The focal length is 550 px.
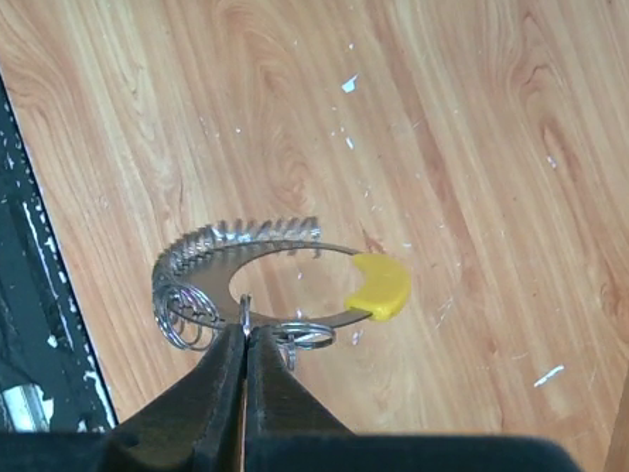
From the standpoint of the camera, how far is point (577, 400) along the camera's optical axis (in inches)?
15.99

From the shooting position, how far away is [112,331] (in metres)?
0.35

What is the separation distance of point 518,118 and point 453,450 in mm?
425

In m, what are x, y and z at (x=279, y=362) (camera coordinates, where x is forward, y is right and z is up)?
(0.113, -0.007, -0.026)

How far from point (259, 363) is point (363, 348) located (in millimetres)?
280

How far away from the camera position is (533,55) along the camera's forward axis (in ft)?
1.41

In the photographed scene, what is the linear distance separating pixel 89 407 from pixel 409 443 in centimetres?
36.3

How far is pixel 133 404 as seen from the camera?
0.35m

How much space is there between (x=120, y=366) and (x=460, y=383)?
0.771 feet

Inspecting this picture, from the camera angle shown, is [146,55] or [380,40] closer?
[146,55]

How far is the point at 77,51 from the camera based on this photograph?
14.54 inches

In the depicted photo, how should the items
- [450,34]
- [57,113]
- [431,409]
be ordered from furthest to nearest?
[450,34] → [431,409] → [57,113]

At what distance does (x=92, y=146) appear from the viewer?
14.33 inches

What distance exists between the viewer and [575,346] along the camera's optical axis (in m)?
0.41

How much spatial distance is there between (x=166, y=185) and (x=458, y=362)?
239mm

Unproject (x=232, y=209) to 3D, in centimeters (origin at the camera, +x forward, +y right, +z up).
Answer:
(37.6, -5.7, 1.8)

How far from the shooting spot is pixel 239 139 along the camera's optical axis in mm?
383

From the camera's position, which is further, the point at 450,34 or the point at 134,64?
the point at 450,34

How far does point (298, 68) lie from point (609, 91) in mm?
238

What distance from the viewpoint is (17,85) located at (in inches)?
14.16

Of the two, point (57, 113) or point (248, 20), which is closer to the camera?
point (57, 113)

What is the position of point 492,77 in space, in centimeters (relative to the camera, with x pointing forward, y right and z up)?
(42.2, 13.0, 11.6)

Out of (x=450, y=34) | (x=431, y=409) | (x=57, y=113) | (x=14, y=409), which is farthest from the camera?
(x=450, y=34)
